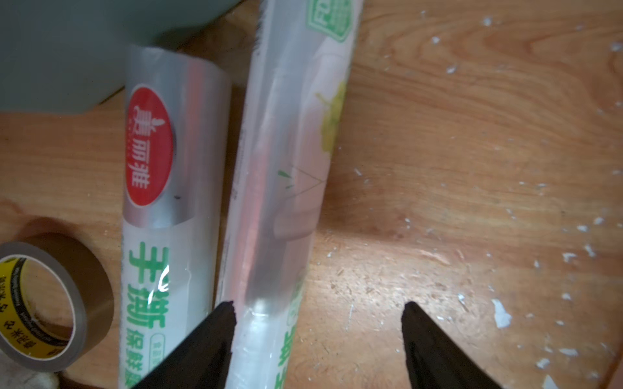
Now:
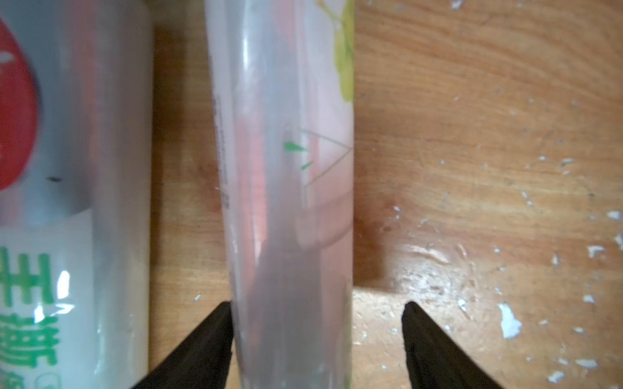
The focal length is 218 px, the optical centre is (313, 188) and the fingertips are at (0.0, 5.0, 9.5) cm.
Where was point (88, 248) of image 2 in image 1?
[189, 245]
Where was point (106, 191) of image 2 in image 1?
[198, 205]
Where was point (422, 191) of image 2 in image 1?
[427, 207]
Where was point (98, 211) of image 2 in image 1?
[197, 219]
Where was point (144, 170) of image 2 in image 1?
[219, 189]
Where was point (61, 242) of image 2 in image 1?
[176, 240]
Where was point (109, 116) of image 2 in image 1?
[205, 154]
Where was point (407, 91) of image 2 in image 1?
[415, 132]
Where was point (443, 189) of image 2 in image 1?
[443, 206]
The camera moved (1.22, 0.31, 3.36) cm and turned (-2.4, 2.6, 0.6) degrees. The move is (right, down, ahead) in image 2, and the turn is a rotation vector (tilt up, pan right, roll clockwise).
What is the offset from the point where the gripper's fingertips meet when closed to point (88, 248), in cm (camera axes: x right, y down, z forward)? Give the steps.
Match in image 1: (189, 245)
Lens distortion: small
With the camera's turn undone = (189, 245) rotated by (2.4, -2.6, -0.6) degrees = (177, 238)
Parallax in x = 177 − 88 = 89 px
Pixels from centre = 177 − 313 = -136 px
Depth = (focal length × move right − pixels from centre × move ahead) ÷ parallax = (218 × 1.22 − (-136) × 3.36) ÷ 89 = (265.96 − (-456.96)) ÷ 89 = 722.92 ÷ 89 = 8.1 cm
Right of the camera = (x − centre x) × depth ÷ focal length = (88 − 313) × 8.1 ÷ 218 = -8.4 cm
Down from the camera = (y − centre y) × depth ÷ focal length = (248 − 188) × 8.1 ÷ 218 = 2.2 cm
From the fingertips = (right, down, depth) − fingertips = (-8.4, 2.2, 8.1) − (0.0, 5.0, 9.5) = (-8.4, -2.8, -1.4) cm
If I closed now, would that point be between the fingertips? no
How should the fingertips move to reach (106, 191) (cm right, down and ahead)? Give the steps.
Match in image 1: (198, 205)
Lens distortion: small
With the camera's turn undone = (198, 205) rotated by (2.4, -2.6, -0.6) degrees = (185, 197)
Parallax in x = 185 − 106 = 79 px
Pixels from centre = 185 − 313 = -128 px
Depth = (focal length × move right − pixels from centre × move ahead) ÷ parallax = (218 × 1.22 − (-128) × 3.36) ÷ 79 = (265.96 − (-430.08)) ÷ 79 = 696.04 ÷ 79 = 8.8 cm
Right of the camera = (x − centre x) × depth ÷ focal length = (106 − 313) × 8.8 ÷ 218 = -8.4 cm
Down from the camera = (y − centre y) × depth ÷ focal length = (191 − 188) × 8.8 ÷ 218 = 0.1 cm
From the fingertips = (right, down, depth) − fingertips = (-8.4, 0.1, 8.8) − (0.0, 5.0, 9.5) = (-8.4, -4.9, -0.7) cm
If I closed now, would that point be between the fingertips? no
